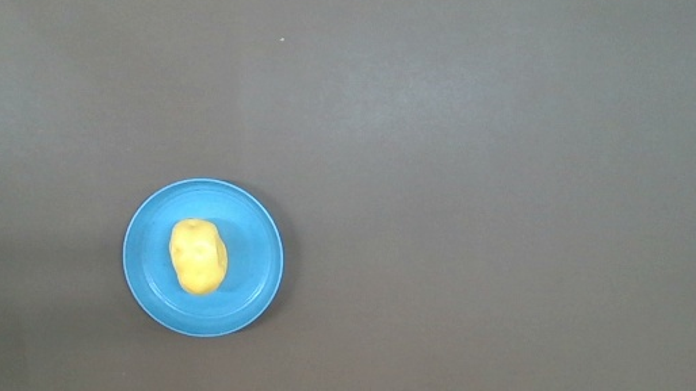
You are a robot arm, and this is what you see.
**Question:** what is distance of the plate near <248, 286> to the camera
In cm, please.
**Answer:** 65.4

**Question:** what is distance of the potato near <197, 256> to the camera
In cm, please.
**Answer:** 60.6

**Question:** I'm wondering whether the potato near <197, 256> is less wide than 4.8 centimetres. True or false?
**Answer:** false

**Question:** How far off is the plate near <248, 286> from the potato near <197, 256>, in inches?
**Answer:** 3.3

